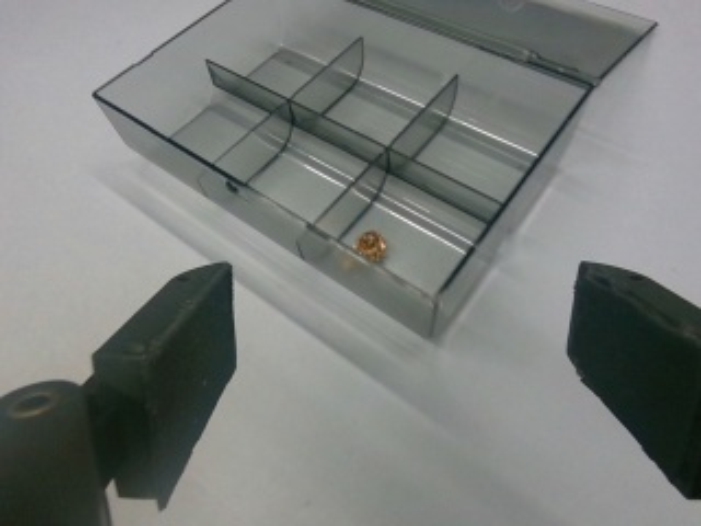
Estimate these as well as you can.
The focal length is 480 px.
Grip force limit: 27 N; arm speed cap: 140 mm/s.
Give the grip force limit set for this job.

27 N

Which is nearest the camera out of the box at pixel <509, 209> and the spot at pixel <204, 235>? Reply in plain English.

In this photo, of the box at pixel <509, 209> and the spot at pixel <204, 235>, the one closer to the camera is the box at pixel <509, 209>.

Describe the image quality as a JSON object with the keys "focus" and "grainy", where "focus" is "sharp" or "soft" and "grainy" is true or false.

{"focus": "soft", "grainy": true}

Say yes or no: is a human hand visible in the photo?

No, none is visible.

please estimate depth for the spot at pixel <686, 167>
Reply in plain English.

The spot at pixel <686, 167> appears at a camera distance of 22.2cm.

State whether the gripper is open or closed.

Open

